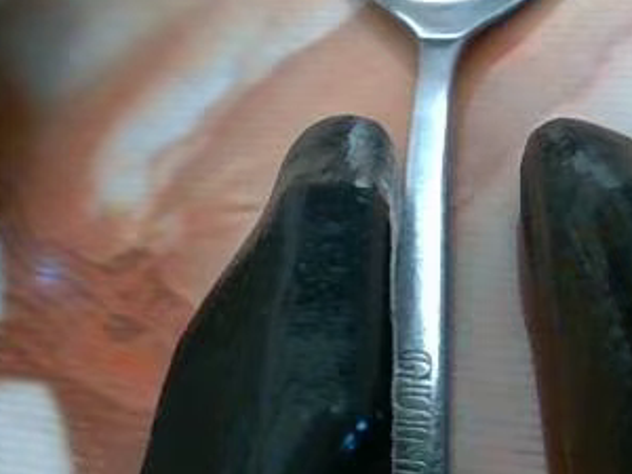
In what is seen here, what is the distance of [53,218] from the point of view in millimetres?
110

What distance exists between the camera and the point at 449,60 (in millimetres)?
115

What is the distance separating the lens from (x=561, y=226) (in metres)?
0.085

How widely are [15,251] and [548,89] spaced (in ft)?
0.233

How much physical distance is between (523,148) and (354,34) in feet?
0.093

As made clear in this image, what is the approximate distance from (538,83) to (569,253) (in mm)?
34

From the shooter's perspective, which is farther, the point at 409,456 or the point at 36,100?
the point at 36,100

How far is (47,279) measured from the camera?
106 millimetres

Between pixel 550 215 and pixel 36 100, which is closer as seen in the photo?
pixel 550 215

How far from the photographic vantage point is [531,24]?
11.8cm

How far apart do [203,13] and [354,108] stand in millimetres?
27

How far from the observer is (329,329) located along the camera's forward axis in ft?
0.208

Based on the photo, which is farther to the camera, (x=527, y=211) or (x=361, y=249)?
(x=527, y=211)

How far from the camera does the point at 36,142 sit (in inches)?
4.53

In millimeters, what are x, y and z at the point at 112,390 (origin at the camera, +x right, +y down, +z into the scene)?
(-23, 17, 99)

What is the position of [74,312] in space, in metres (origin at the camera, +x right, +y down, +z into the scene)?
(-0.029, 0.009, 0.104)

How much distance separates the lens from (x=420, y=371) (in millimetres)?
94

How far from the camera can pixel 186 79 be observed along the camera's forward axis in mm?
114

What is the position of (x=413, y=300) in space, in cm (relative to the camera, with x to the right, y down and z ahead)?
(1.1, 0.7, 9.9)

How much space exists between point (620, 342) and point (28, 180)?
0.080 m

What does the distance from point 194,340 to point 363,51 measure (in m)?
0.058
